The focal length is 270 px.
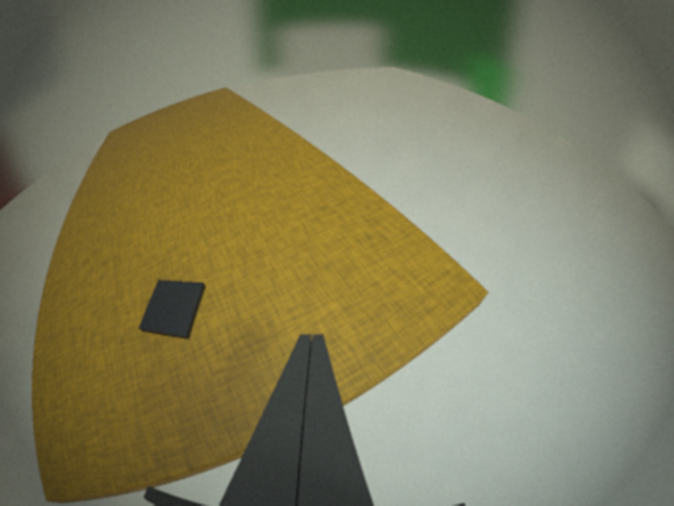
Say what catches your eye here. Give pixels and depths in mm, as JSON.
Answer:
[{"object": "tile", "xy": [173, 309], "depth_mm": 221}]

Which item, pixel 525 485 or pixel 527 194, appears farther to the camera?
pixel 527 194

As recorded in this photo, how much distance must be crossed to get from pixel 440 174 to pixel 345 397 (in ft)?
5.61

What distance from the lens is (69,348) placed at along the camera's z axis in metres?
0.18

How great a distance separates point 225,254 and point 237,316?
0.08m

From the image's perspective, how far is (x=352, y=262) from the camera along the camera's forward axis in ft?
0.89

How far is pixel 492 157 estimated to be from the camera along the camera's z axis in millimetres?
1872

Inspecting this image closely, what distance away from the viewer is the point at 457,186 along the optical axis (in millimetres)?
1536

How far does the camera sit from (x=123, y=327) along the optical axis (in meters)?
0.21

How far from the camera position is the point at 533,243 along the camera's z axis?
120.7 cm

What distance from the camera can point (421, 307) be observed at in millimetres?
233

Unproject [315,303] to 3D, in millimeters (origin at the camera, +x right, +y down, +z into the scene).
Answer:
(-20, 46, 238)

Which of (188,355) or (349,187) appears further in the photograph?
(349,187)

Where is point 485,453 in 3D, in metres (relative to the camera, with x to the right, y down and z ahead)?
(0.470, 0.637, 0.587)

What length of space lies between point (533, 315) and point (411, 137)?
5.456ft

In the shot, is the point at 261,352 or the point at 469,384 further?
the point at 469,384

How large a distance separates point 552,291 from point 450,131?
180.0 cm

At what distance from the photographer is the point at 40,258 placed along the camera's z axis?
3.720ft
